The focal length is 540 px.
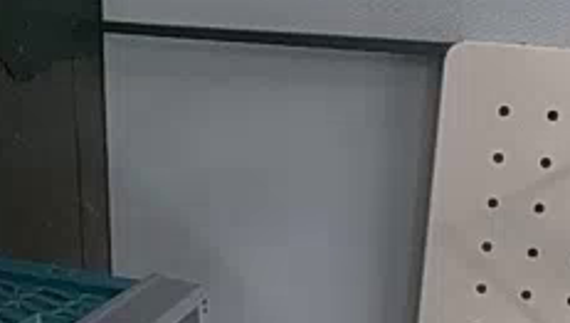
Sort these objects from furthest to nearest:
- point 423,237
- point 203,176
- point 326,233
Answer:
point 203,176 > point 326,233 > point 423,237

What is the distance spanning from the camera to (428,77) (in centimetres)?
34.9

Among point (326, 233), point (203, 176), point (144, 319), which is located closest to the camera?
point (144, 319)

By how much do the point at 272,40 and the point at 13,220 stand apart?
0.669ft

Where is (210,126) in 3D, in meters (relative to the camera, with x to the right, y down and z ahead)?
(-0.052, -0.025, 0.412)

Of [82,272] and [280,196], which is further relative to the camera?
[280,196]

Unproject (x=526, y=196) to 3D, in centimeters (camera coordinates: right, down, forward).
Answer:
(14.9, 2.1, 31.2)

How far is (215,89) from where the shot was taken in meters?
0.406

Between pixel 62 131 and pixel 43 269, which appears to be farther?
pixel 62 131

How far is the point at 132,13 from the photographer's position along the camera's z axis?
0.416 metres

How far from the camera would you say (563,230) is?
12.06 inches

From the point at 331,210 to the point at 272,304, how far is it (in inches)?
3.60

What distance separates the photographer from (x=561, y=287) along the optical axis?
0.311 metres

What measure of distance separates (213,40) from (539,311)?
284mm

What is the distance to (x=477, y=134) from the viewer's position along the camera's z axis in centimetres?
31.7

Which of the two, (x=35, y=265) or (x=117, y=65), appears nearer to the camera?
(x=35, y=265)

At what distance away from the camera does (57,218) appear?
40.9 centimetres

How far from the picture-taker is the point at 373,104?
1.197ft

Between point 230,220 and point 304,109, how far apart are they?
10.4 cm

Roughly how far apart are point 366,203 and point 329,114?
68mm

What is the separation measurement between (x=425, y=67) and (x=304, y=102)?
0.088 meters

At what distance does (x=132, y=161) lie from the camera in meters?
0.441

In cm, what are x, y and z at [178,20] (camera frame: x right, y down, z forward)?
(-7.2, -9.9, 40.4)
